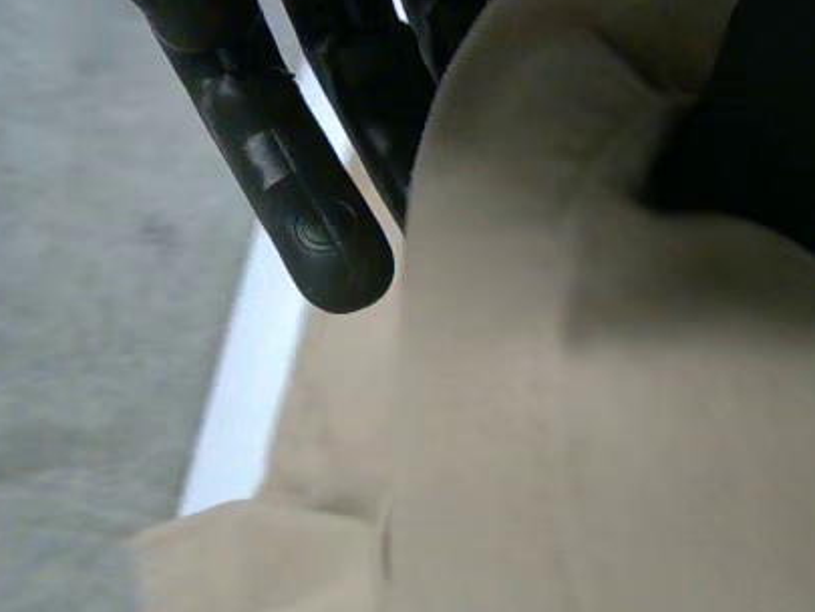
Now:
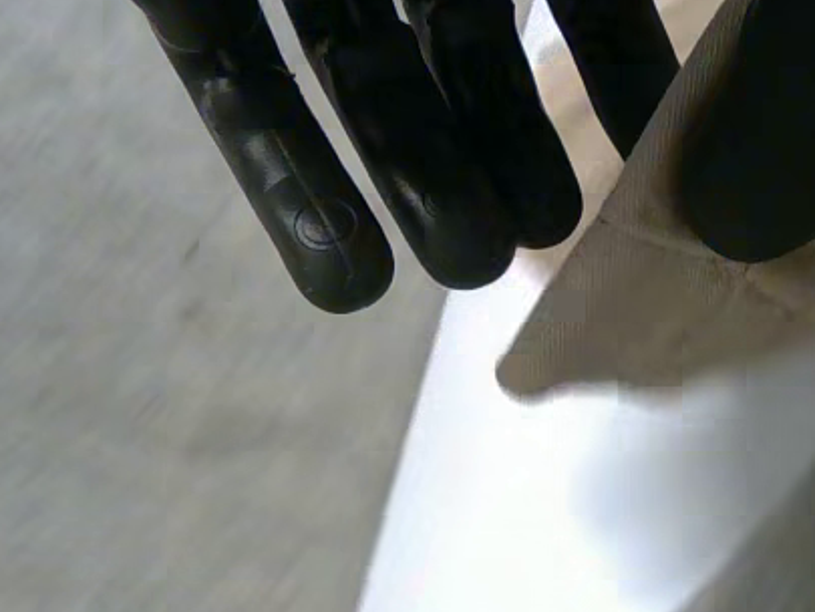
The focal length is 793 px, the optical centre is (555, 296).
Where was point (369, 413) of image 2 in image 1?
[162, 422]
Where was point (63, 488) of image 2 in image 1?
out of view
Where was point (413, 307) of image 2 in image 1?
[204, 322]
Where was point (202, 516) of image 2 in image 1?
[4, 525]
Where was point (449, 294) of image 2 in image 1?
[238, 310]
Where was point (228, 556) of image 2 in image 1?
[31, 558]
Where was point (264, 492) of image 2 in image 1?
[64, 499]
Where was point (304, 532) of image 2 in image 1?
[103, 531]
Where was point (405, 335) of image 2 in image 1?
[196, 348]
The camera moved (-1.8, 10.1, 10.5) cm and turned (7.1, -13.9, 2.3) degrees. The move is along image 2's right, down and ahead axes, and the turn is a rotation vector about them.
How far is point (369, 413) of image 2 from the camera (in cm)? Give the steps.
Match in image 1: (162, 422)
Lens distortion: small
Corrected for the turn = (162, 422) rotated by (-7.1, 13.9, -2.3) degrees = (379, 522)
Shift in y = 522 - 413 = 109 px
Pixels from centre = 522 - 296 = 226 px
Depth = (focal length * move down - pixels from centre * move ahead) / shift = (793 * 10.1 - 226 * 10.5) / 109 = (8009.3 - 2373) / 109 = 5636.3 / 109 = 51.7 cm
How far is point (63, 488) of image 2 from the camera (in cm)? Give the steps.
Match in image 1: out of view, so can't triangulate
Depth ~ 42.2 cm
